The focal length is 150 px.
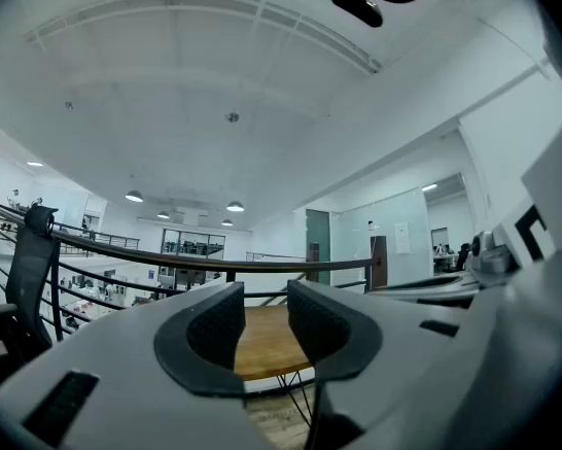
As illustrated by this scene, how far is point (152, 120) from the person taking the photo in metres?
2.070

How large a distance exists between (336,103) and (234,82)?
172.8cm

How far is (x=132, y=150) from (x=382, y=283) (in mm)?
5607

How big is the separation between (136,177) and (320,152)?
17.764ft

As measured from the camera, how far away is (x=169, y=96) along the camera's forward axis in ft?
5.539

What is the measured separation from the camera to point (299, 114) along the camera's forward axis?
7.849 ft

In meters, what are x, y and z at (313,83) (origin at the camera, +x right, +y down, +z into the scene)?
(0.535, -2.110, 1.786)

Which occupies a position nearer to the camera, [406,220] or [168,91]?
[168,91]

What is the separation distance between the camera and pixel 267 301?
97.46 inches

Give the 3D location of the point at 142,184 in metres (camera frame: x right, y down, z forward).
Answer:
(-4.725, -1.288, 4.024)

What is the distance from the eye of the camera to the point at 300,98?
205.5cm

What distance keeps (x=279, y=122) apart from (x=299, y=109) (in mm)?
452

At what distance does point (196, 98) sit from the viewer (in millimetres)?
1858

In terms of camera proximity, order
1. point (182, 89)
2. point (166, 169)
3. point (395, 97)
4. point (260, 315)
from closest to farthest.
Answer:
point (260, 315), point (395, 97), point (182, 89), point (166, 169)

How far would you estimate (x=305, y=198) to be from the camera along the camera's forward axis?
307.4cm

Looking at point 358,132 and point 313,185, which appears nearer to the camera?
point 358,132

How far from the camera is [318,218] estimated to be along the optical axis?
4607 mm

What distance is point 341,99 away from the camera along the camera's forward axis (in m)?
2.055

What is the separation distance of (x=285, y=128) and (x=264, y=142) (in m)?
0.613

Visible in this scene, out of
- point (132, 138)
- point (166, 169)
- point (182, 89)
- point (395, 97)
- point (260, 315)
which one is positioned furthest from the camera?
point (166, 169)

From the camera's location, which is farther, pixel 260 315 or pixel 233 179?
pixel 233 179

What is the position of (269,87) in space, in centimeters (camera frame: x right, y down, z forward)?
(-14.6, -210.0, 183.5)

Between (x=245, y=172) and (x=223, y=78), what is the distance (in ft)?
8.868
